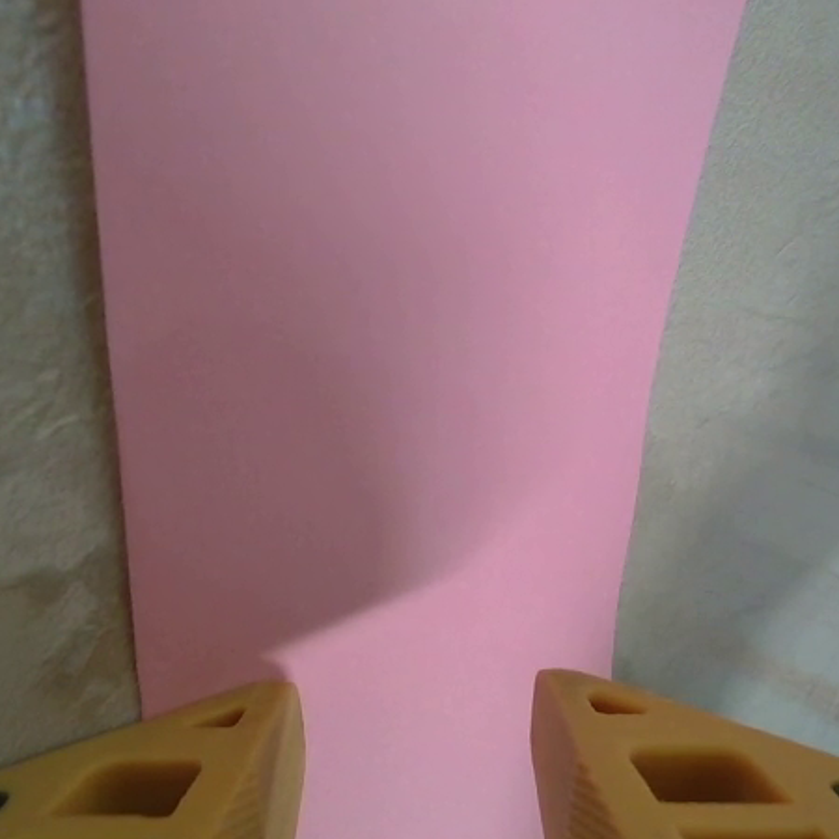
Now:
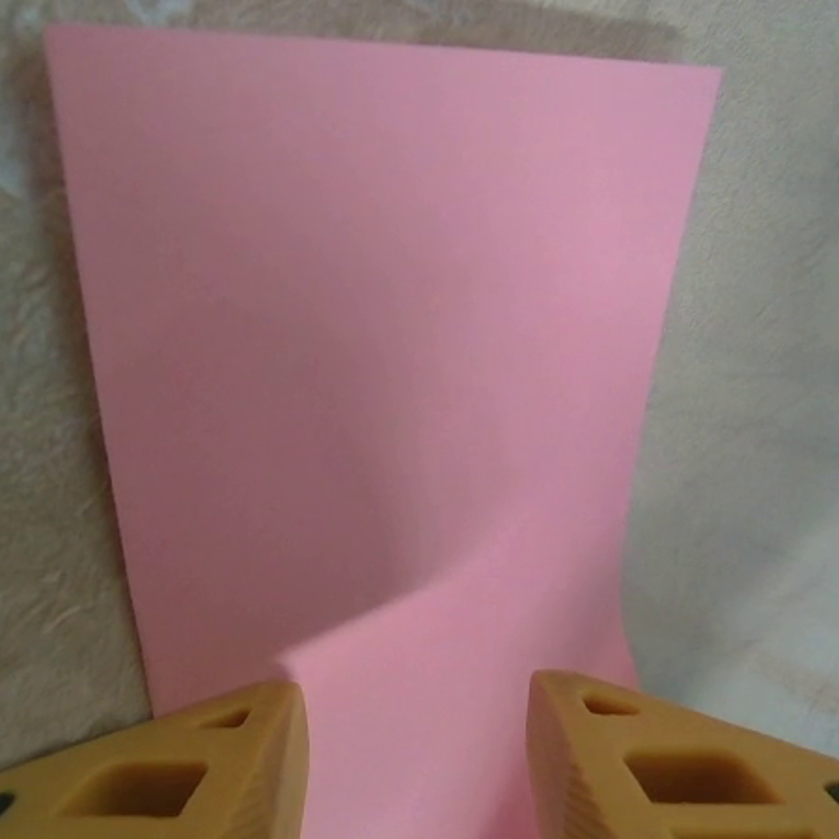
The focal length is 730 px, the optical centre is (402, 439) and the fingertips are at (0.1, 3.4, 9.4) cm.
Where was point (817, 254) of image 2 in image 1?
[838, 199]
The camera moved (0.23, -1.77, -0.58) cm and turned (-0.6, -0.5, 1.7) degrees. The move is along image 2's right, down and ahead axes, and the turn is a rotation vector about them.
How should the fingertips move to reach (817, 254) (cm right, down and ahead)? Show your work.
In image 1: (838, 199)
Lens distortion: small
Corrected for the turn = (838, 199) rotated by (0.6, 0.5, -1.7) degrees = (841, 176)
Shift in y = 176 - 254 = -78 px
Pixels from centre = 176 - 439 = -263 px
Depth = (focal length · move down - pixels from centre · move ahead) / shift = (730 · (-1.77) - (-263) · (-0.58)) / (-78) = (-1292.1 - 152.54) / (-78) = -1444.64 / (-78) = 18.5 cm
Right of the camera ≈ 10.7 cm
Down from the camera ≈ -4.7 cm
Offset = (right, down, depth) - fingertips = (10.7, -4.7, 18.5) - (0.1, 3.4, 9.4) = (10.6, -8.1, 9.1) cm
Between the fingers? no
